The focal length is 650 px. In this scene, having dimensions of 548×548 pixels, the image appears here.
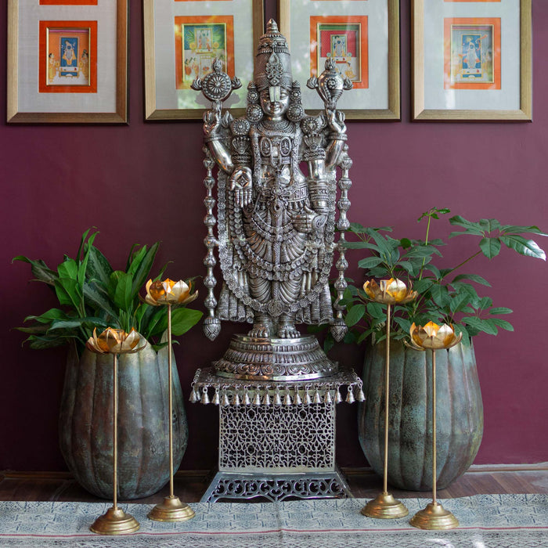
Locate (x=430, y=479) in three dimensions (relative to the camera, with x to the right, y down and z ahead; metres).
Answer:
(0.58, 0.76, 2.40)

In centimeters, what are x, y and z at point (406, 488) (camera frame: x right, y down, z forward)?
(50, 81, 245)

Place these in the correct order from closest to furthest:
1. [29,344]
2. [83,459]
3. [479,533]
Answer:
1. [479,533]
2. [83,459]
3. [29,344]

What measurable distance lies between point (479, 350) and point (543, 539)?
3.24ft

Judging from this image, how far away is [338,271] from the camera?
266 cm

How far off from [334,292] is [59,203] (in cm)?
121

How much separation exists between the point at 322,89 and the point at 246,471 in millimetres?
1441

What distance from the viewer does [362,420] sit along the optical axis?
2.50 metres

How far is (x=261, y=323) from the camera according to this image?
254 centimetres

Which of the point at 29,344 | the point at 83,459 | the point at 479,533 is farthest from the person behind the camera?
the point at 29,344

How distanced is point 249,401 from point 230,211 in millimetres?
737

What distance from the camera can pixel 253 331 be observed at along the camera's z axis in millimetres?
2523

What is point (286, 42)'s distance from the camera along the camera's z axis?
267cm

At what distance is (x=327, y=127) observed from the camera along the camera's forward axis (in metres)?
2.49

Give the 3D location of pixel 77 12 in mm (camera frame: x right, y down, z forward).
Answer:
(-820, -1095, 2723)

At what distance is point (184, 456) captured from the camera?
2744mm

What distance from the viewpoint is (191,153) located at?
2.75 meters

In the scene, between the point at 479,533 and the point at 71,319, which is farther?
the point at 71,319

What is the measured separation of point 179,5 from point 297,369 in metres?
1.59

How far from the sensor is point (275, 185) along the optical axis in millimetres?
2471

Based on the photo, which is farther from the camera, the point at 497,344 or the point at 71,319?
the point at 497,344

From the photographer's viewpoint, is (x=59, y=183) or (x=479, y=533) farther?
(x=59, y=183)

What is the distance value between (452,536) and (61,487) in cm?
153
